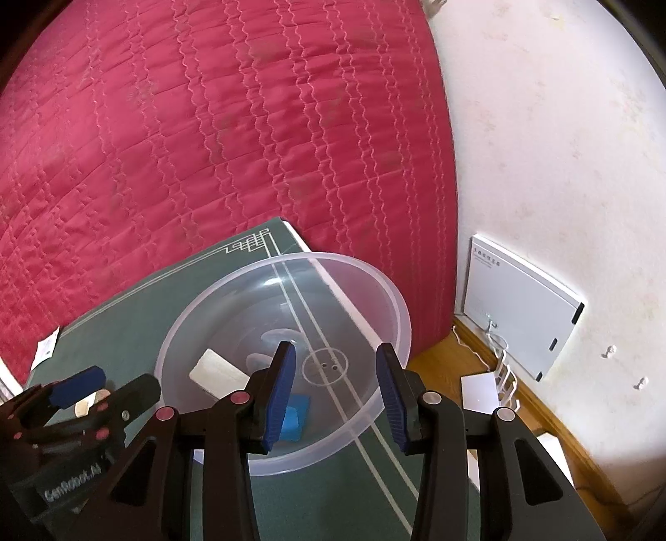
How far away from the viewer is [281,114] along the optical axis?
15.96 inches

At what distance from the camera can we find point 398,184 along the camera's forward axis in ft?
1.855

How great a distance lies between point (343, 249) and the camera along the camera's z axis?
58.5 centimetres

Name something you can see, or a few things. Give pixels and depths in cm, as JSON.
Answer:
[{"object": "blue block", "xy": [296, 418], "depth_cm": 15.3}]

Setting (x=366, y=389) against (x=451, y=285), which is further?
(x=451, y=285)

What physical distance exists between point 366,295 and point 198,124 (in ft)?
1.387

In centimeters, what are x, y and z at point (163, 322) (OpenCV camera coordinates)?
(-23.2, 5.6, 29.3)

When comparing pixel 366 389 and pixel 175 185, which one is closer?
pixel 366 389

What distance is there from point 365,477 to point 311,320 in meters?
0.152

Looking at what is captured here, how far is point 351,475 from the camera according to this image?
12.7 centimetres

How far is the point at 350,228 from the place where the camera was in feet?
1.866

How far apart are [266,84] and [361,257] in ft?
1.454

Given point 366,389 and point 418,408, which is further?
point 366,389

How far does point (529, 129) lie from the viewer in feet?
1.197

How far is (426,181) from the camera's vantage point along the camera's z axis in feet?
1.944

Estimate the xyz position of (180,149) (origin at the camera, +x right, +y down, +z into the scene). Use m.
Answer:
(-0.281, -0.242, 0.363)

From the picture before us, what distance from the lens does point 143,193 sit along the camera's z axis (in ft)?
1.211

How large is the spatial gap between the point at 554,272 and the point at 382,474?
63.3 centimetres
